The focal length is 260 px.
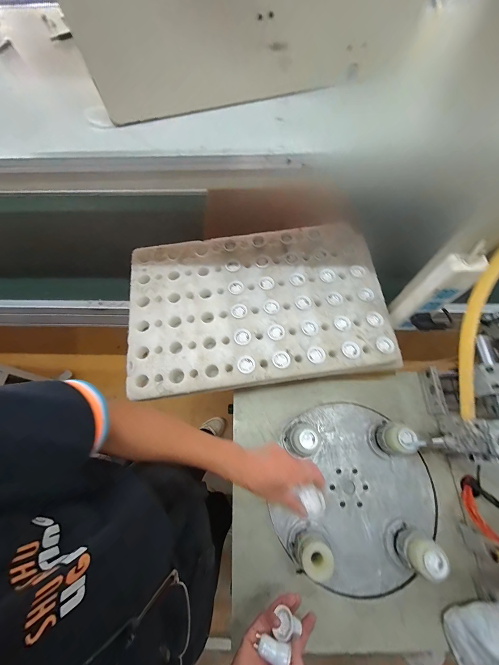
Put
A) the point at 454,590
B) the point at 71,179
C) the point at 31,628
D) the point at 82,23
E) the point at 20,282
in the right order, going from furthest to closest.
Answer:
the point at 20,282 → the point at 454,590 → the point at 71,179 → the point at 82,23 → the point at 31,628

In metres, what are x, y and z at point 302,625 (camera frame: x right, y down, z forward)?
(0.080, 0.440, 0.392)

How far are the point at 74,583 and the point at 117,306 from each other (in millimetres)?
617

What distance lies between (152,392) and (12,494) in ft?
1.13

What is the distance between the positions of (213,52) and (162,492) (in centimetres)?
54.9

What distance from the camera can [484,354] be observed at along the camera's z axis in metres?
0.48

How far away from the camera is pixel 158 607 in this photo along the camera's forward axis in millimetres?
236

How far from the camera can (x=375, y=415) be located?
2.007 feet

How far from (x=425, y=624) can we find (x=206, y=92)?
0.90 m

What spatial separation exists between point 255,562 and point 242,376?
357 mm

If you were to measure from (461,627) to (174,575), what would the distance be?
53.1 cm

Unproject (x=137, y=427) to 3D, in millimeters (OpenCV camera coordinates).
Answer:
(-141, 120, 330)

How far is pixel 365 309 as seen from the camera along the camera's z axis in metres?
0.56

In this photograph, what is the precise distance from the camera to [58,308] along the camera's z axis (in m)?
0.71

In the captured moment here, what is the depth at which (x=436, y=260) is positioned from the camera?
1.476 ft

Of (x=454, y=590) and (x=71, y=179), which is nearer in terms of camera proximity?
(x=71, y=179)

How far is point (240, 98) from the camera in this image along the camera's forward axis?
343mm

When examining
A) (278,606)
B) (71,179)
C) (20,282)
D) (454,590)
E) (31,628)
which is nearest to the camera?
(31,628)

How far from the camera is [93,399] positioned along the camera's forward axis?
10.71 inches

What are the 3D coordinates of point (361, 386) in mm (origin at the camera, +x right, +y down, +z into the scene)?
(283, 136, 656)

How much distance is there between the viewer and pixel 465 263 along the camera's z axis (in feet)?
1.33

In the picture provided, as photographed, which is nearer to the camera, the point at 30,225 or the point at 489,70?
the point at 489,70
